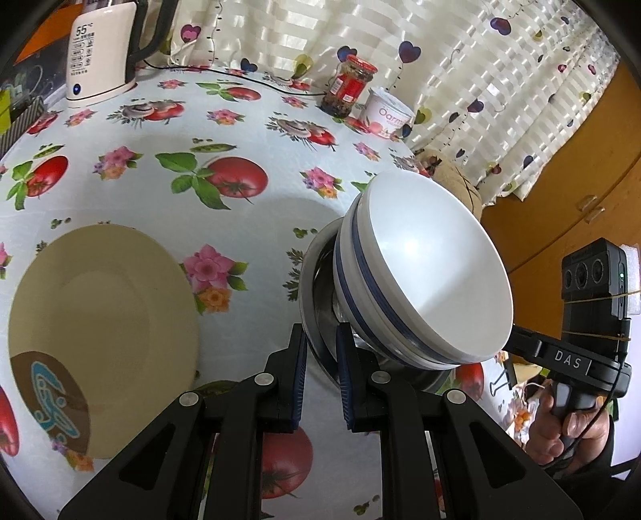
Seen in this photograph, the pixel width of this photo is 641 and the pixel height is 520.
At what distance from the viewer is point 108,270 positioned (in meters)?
0.116

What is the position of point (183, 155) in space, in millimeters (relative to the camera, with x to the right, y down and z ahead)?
(-147, -124, 219)

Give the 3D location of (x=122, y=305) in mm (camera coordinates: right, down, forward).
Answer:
(-119, 22, 114)

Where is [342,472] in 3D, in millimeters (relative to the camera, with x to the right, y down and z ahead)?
(18, 152, 136)

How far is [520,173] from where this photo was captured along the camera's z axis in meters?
0.644

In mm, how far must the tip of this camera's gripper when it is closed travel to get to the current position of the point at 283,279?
79

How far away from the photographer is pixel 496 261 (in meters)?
0.137

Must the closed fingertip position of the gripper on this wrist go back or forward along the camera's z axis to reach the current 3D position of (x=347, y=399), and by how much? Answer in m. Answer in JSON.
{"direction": "back", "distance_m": 0.056}

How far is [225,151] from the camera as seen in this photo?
24.7 cm

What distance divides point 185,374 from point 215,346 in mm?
43

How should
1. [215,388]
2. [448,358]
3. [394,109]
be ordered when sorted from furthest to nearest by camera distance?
1. [394,109]
2. [215,388]
3. [448,358]

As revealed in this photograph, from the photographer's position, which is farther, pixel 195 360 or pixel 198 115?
pixel 198 115

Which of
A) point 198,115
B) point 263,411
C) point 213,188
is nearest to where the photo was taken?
point 263,411

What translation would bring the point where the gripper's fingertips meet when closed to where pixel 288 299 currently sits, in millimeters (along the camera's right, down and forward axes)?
(-24, -10, 62)

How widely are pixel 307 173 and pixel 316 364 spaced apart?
0.715 ft

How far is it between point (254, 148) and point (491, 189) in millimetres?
915

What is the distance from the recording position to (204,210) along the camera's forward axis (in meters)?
0.198

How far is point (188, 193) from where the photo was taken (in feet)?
0.653

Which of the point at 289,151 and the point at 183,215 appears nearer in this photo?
the point at 183,215

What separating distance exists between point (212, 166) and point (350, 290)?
0.208 m

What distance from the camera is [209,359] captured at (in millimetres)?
144

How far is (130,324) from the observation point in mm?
112

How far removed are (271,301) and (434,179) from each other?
0.640 meters

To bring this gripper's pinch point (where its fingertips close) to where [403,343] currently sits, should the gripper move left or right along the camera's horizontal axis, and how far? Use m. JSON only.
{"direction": "right", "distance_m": 0.038}

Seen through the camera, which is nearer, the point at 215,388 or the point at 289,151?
the point at 215,388

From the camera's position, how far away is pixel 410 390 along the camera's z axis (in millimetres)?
69

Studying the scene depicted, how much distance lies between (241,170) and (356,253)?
19.2 cm
